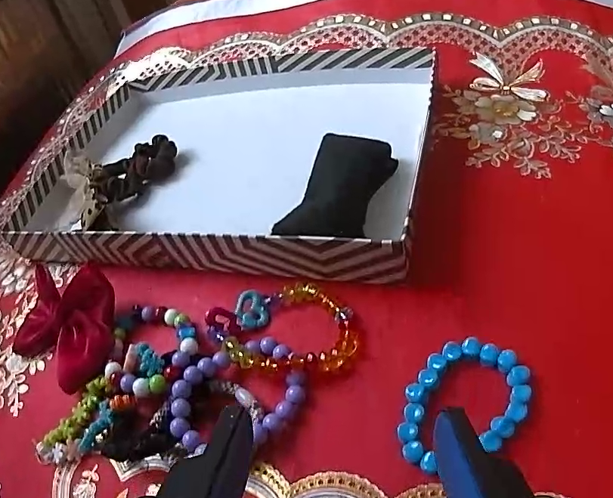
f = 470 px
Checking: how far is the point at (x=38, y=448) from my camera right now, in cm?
around 21.9 centimetres
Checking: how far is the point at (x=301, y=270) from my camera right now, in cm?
around 26.0 centimetres
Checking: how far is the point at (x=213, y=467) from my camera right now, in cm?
around 8.6 centimetres
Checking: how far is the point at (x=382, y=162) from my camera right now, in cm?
around 29.4 centimetres
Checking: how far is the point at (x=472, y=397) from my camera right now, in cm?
around 19.7 centimetres
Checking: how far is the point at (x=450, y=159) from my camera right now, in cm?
around 31.3 centimetres
